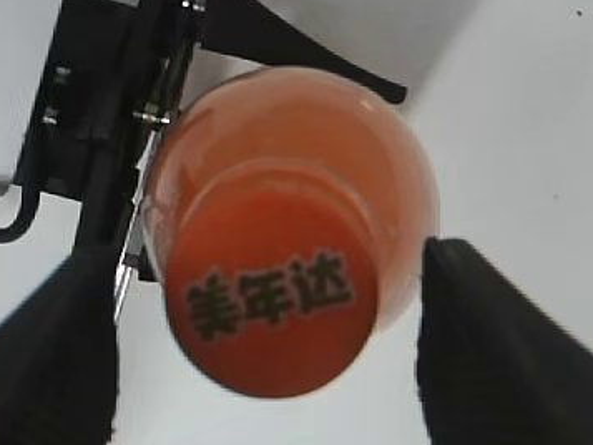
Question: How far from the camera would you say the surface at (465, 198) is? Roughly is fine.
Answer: The camera is 0.34 metres from the surface at (465, 198).

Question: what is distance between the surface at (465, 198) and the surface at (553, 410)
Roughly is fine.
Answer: Best guess: 0.27 metres.

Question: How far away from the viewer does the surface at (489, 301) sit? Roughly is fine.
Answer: Approximately 0.10 metres.

